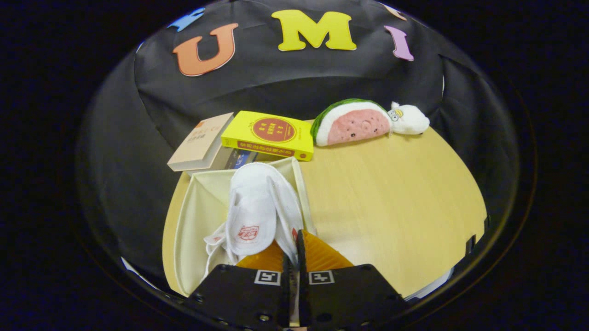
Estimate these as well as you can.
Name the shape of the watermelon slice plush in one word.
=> Semicircle
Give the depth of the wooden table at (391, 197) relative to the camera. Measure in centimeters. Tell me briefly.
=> Around 30.2 centimeters.
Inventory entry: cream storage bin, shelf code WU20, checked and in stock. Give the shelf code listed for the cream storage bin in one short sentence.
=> The shelf code is WU20.
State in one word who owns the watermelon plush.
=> Unknown
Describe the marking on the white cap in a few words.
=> A small red emblem
